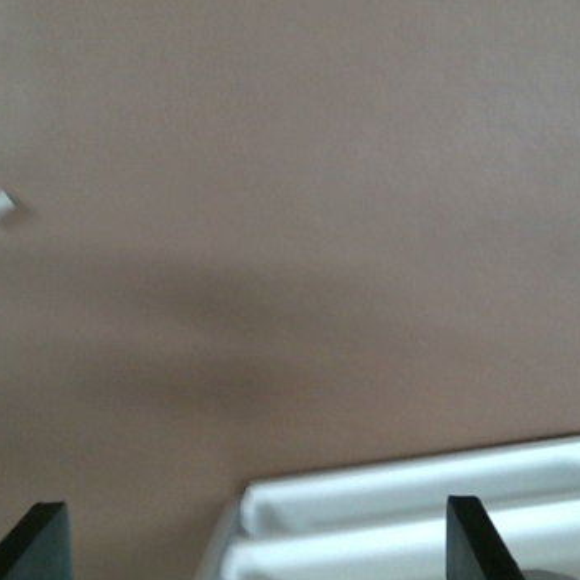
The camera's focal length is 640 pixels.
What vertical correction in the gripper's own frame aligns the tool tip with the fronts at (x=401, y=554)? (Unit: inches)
4.8 inches down
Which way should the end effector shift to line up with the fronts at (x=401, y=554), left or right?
right
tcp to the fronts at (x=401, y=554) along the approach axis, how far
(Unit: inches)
7.9 inches
